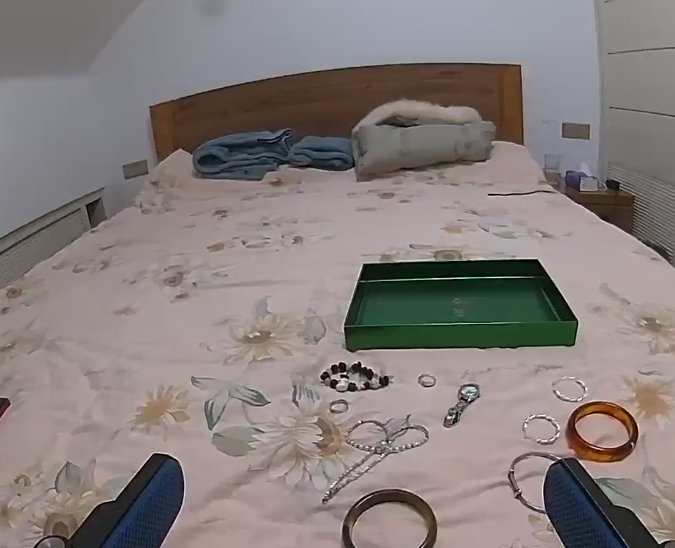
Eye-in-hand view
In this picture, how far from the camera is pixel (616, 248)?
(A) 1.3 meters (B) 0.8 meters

B

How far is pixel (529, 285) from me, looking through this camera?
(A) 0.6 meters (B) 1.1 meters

A

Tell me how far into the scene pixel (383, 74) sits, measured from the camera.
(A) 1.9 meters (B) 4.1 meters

A

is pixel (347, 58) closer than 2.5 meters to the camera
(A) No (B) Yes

B

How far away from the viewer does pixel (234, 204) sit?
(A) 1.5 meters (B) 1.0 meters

A

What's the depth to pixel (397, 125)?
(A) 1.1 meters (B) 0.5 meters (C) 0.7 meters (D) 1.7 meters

D

